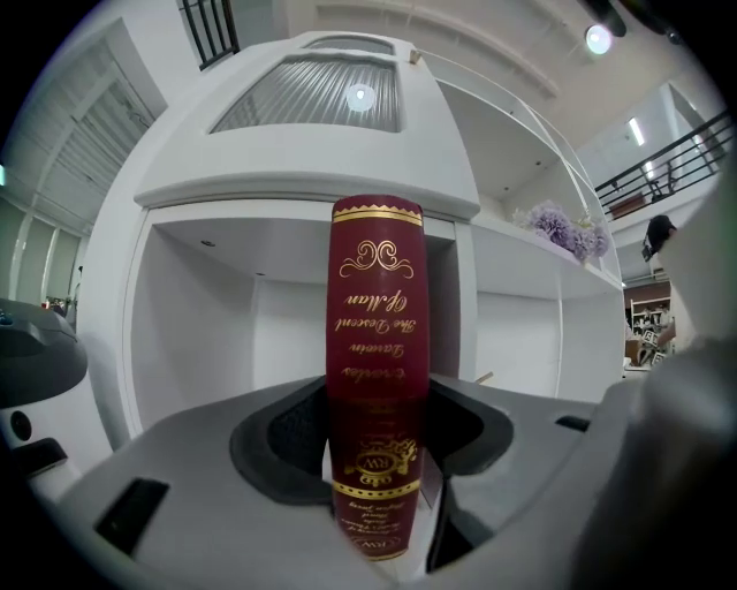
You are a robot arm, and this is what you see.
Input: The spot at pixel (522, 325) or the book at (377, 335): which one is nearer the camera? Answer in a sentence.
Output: In this photo, of the spot at pixel (522, 325) and the book at (377, 335), the one closer to the camera is the book at (377, 335).
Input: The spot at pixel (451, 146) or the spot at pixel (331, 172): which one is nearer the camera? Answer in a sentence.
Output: In this photo, of the spot at pixel (451, 146) and the spot at pixel (331, 172), the one closer to the camera is the spot at pixel (331, 172).
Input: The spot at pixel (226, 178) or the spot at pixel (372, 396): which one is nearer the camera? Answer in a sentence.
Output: In this photo, of the spot at pixel (226, 178) and the spot at pixel (372, 396), the one closer to the camera is the spot at pixel (372, 396).
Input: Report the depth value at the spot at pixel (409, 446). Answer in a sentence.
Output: The spot at pixel (409, 446) has a depth from the camera of 62 millimetres.
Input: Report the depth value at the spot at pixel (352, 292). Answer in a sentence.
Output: The spot at pixel (352, 292) sits 66 millimetres from the camera.
